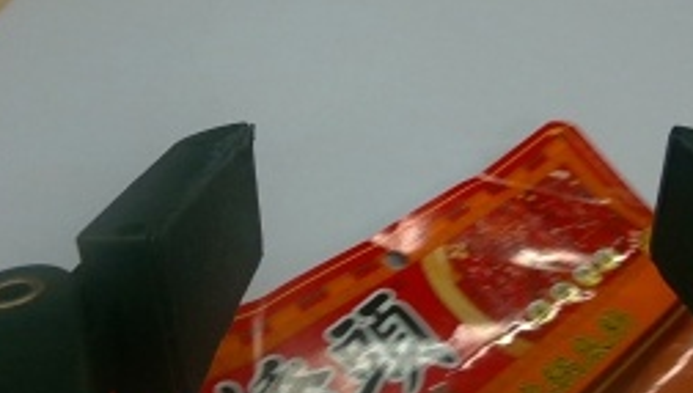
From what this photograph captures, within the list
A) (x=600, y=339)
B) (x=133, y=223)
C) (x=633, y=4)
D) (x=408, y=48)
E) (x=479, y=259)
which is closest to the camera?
(x=133, y=223)

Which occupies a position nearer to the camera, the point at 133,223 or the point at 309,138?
the point at 133,223

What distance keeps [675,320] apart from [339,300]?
104 millimetres

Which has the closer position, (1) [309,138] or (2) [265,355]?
(2) [265,355]

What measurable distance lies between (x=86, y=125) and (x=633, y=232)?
0.682 ft

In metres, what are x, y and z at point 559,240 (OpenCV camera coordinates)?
(0.074, 0.015, 0.201)

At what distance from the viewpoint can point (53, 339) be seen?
0.07 m

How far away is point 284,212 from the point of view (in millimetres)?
216

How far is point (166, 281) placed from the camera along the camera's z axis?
0.08m

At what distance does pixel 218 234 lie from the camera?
9.1 centimetres

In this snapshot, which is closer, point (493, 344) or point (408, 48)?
point (493, 344)

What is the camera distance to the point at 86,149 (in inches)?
9.09

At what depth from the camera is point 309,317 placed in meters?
0.18

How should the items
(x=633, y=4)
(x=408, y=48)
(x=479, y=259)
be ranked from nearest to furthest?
(x=479, y=259) < (x=408, y=48) < (x=633, y=4)

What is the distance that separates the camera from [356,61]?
0.27m

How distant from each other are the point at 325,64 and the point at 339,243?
0.10 m

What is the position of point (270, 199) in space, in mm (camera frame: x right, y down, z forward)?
(-26, 1, 220)

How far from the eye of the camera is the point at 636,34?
0.996 ft

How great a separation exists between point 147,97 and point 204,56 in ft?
0.11

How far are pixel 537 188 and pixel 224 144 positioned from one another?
0.15 meters

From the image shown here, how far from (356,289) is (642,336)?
0.09 meters

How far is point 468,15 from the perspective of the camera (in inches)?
12.02

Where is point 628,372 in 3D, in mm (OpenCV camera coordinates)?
(80, 50, 162)
